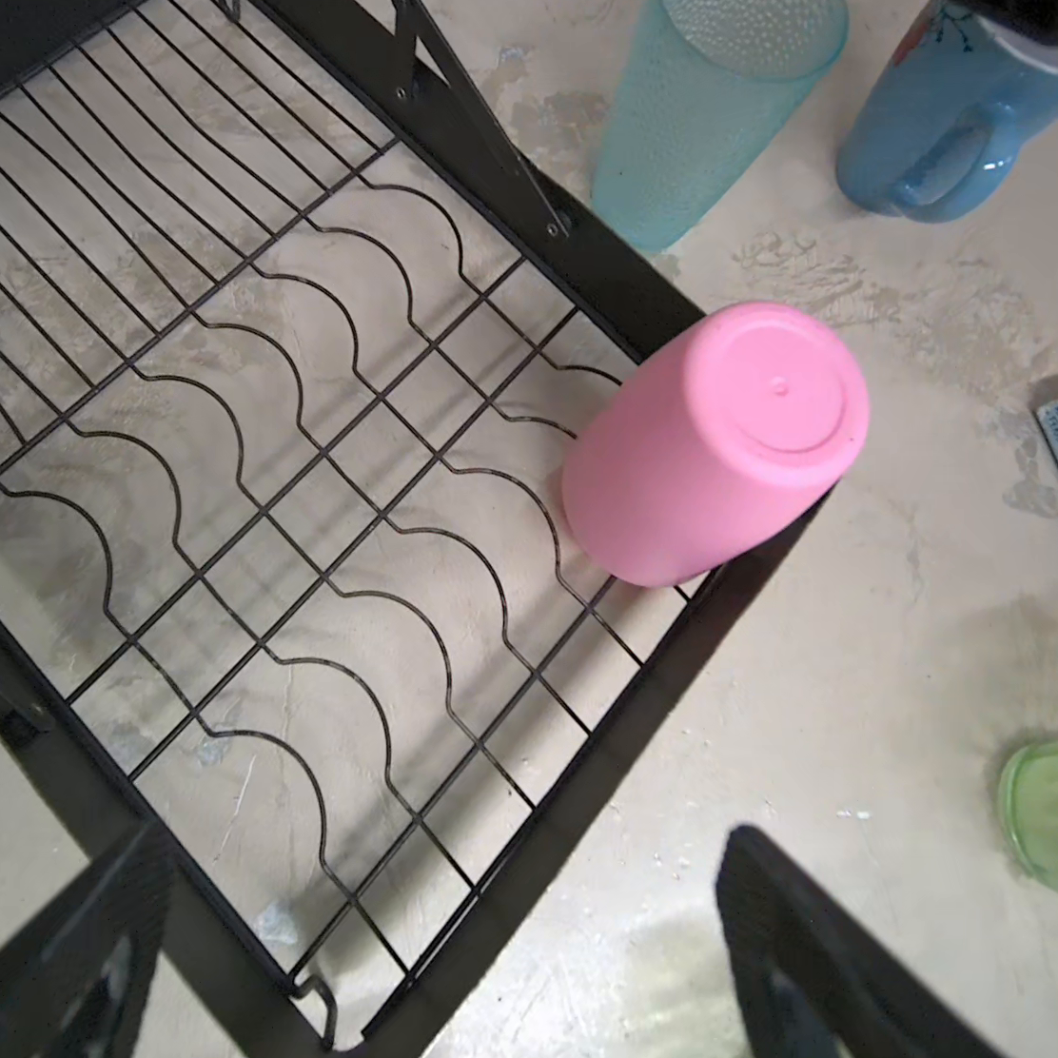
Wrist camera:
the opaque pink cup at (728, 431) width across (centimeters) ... 6.7
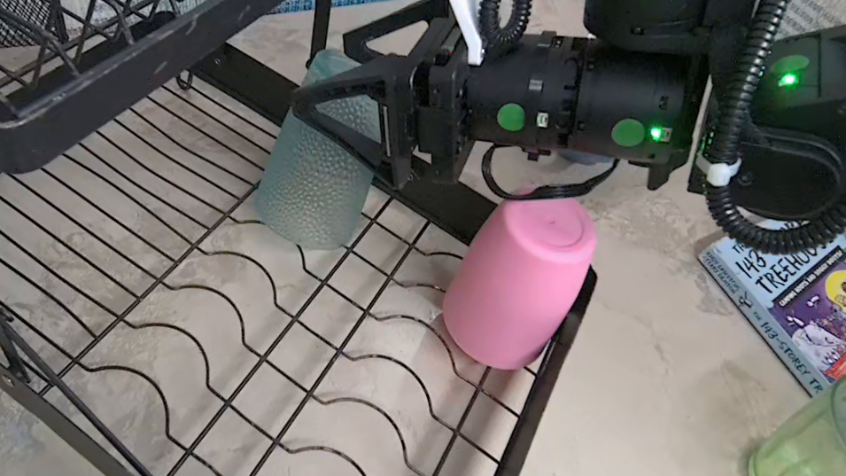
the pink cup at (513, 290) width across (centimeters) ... 6.9
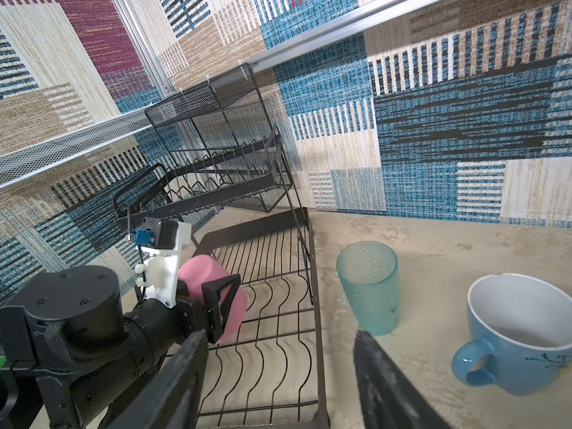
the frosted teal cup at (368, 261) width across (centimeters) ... 7.0
